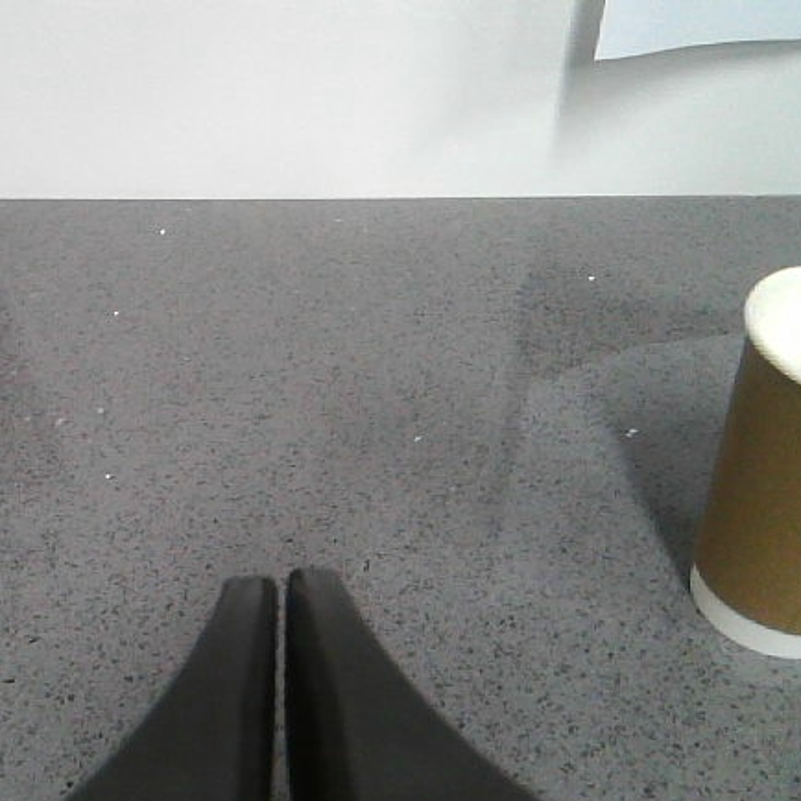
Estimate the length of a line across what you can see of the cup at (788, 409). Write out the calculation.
Real span ≈ 14.8 cm
Opposite edges: (788, 270), (788, 656)
Span in the image = 656 - 270 = 386 px
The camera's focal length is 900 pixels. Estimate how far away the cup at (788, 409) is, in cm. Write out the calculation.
Distance from the camera = focal length * real span / span in the image = 900 * 14.8 / 386 = 34.5 cm
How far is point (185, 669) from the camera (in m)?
0.091
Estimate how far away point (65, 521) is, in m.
0.419
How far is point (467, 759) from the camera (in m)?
0.075
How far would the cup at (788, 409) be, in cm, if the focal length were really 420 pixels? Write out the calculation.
Distance from the camera = focal length * real span / span in the image = 420 * 14.8 / 386 = 16.1 cm
